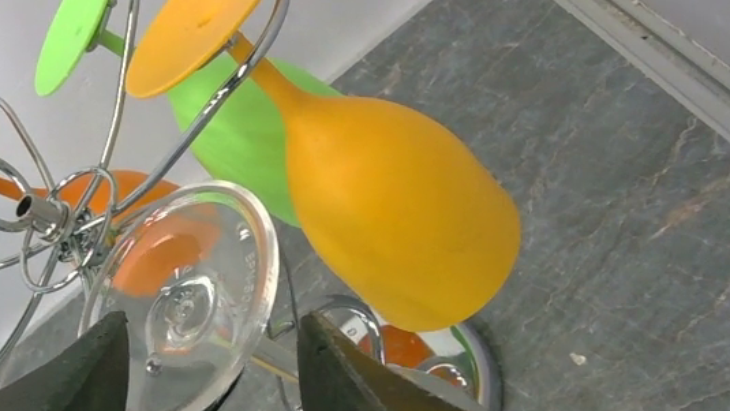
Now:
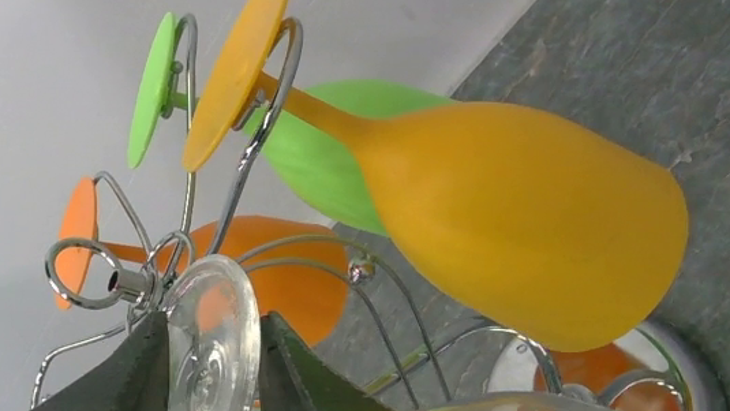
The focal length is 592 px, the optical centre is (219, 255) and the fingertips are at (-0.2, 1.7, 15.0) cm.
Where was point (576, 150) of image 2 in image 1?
[459, 160]
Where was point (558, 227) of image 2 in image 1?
[434, 221]
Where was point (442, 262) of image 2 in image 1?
[335, 236]
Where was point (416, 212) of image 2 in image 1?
[324, 187]
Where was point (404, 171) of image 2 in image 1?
[324, 147]
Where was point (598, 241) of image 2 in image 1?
[459, 238]
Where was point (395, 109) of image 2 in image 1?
[323, 92]
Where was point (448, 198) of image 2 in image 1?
[354, 180]
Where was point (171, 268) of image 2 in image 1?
[82, 203]
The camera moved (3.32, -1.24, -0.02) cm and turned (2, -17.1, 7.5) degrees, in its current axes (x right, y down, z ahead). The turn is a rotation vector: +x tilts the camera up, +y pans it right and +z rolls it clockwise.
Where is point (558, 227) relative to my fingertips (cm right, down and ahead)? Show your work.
In image 1: (434, 221)
Lens distortion: small
With the camera's turn undone = (434, 221) rotated by (-2, 17.1, -7.5) degrees = (658, 192)
Parallax in x = 658 - 558 = 100 px
Pixels from centre = 658 - 219 = 439 px
Depth = (focal length * move right - pixels from centre * move ahead) / parallax = (592 * 3.32 - 439 * (-0.02)) / 100 = (1965.44 - (-8.78)) / 100 = 1974.22 / 100 = 19.7 cm
Right of the camera ≈ 11.4 cm
Down from the camera ≈ -1.0 cm
From the fingertips = (right, down, depth) - fingertips = (11.4, -1.0, 19.7) - (-0.2, 1.7, 15.0) = (11.6, -2.7, 4.7) cm
Would the fingertips close on that exact spot? no
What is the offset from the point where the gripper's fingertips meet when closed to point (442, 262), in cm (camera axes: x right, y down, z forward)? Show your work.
In image 1: (335, 236)
Lens distortion: small
With the camera's turn undone = (335, 236) rotated by (-2, 17.1, -7.5) degrees = (533, 227)
Parallax in x = 533 - 442 = 91 px
Pixels from centre = 533 - 219 = 314 px
Depth = (focal length * move right - pixels from centre * move ahead) / parallax = (592 * 3.32 - 314 * (-0.02)) / 91 = (1965.44 - (-6.28)) / 91 = 1971.72 / 91 = 21.7 cm
Right of the camera = (x - centre x) * depth / focal length = (442 - 219) * 21.7 / 592 = 8.2 cm
Down from the camera = (y - centre y) * depth / focal length = (262 - 255) * 21.7 / 592 = 0.3 cm
From the fingertips = (right, down, depth) - fingertips = (8.2, 0.3, 21.7) - (-0.2, 1.7, 15.0) = (8.4, -1.4, 6.7) cm
Would the fingertips close on that exact spot? no
